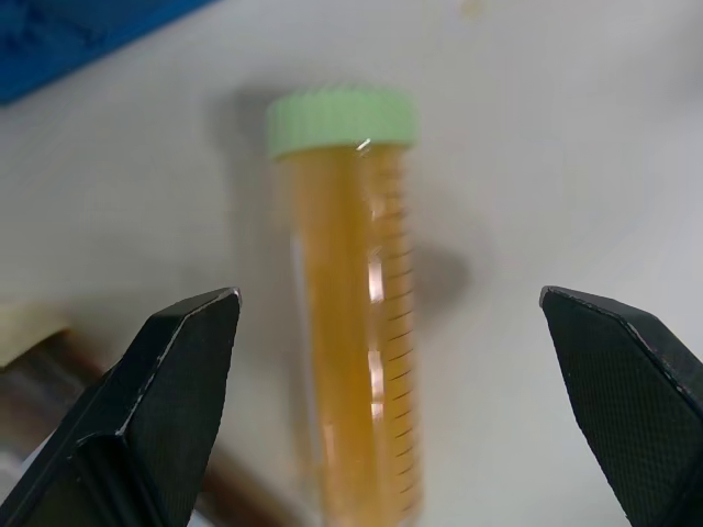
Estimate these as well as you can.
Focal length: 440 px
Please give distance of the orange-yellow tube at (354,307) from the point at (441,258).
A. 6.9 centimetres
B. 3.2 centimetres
B
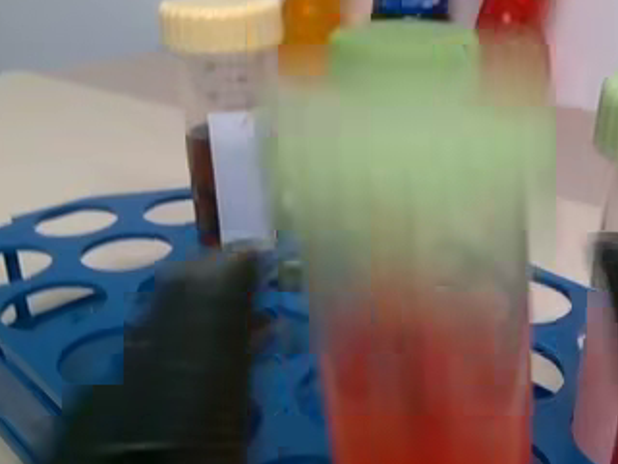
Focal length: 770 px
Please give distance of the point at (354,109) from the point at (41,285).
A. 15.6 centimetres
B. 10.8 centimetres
A
